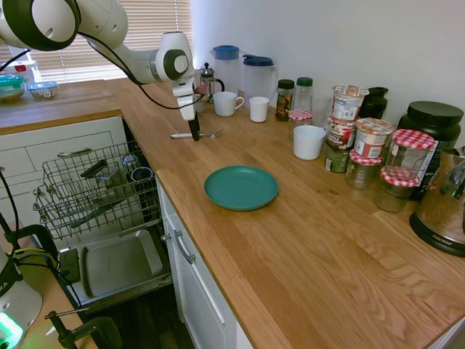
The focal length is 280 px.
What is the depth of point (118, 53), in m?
0.755
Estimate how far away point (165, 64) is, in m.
0.781
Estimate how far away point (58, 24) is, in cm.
44.2
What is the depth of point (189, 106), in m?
0.886
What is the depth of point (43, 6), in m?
0.420
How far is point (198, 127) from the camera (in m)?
1.073
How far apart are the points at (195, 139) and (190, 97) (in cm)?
16.9
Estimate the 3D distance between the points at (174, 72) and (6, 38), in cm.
40.7
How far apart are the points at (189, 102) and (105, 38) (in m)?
0.317
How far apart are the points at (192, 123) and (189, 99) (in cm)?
10.1
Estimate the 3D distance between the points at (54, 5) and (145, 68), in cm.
37.9
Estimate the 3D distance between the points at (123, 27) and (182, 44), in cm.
25.3
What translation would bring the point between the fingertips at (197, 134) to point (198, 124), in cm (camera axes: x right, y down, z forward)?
0.0, -3.9, 2.2
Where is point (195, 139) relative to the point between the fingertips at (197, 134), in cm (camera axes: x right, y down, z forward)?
-0.3, 2.4, -4.2
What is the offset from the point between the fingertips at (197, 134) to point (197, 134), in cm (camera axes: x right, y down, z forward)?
0.7, 1.0, -5.4
